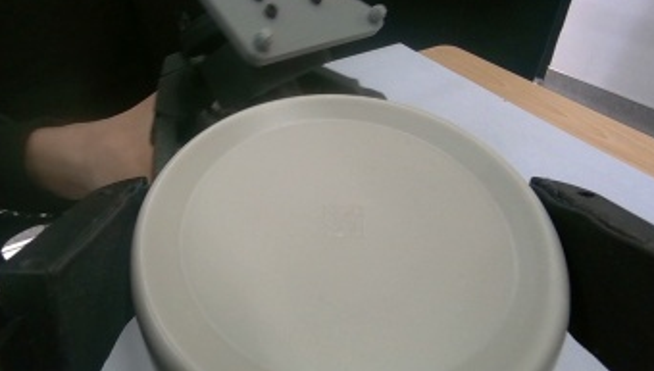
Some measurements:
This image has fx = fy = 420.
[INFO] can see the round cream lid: Yes
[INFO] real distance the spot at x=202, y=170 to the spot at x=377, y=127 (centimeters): 3.9
